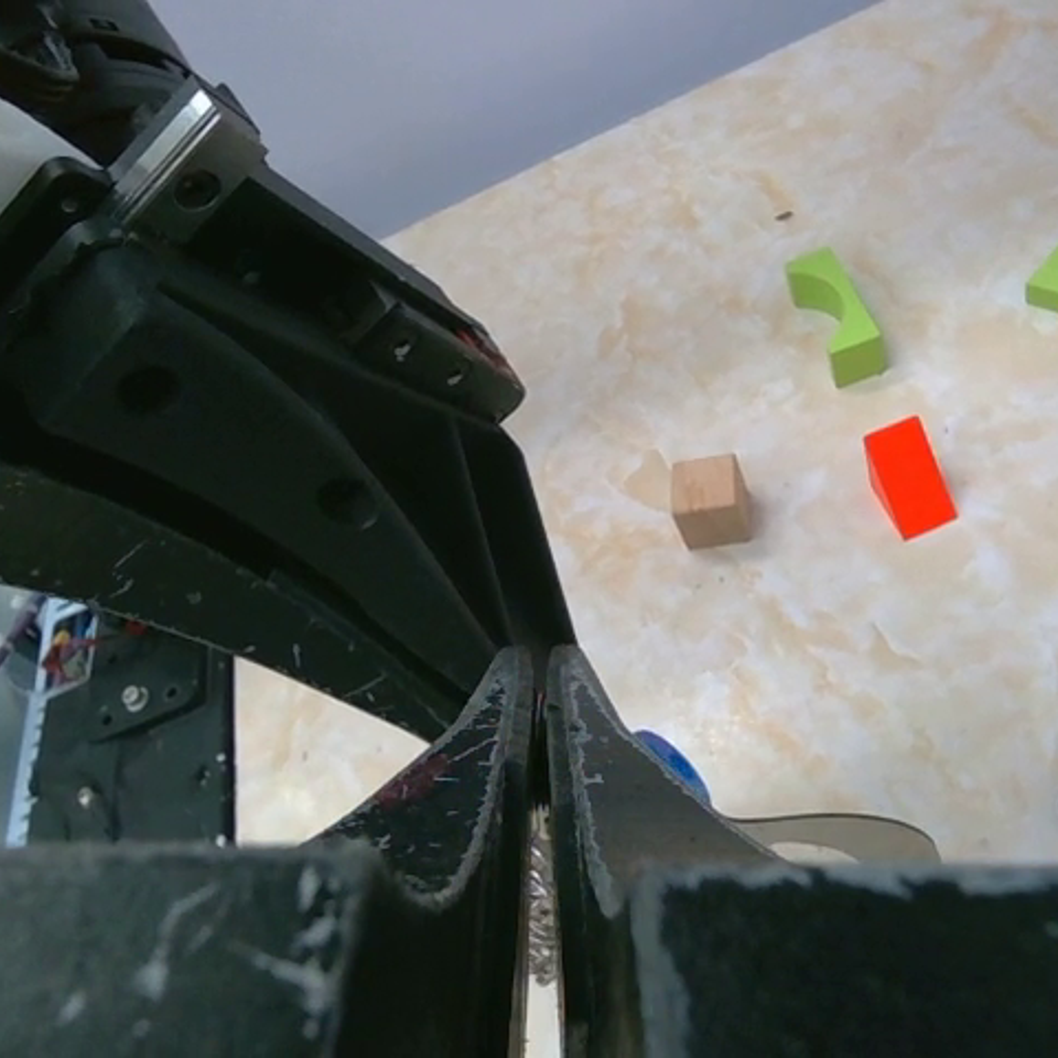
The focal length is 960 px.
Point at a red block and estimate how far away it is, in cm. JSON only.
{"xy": [904, 472], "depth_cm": 40.9}
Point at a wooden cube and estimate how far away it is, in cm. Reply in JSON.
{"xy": [710, 501], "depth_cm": 42.4}
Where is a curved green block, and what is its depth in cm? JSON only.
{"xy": [821, 285], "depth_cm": 49.0}
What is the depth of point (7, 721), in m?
0.54
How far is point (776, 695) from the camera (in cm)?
39.3
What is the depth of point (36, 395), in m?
0.11
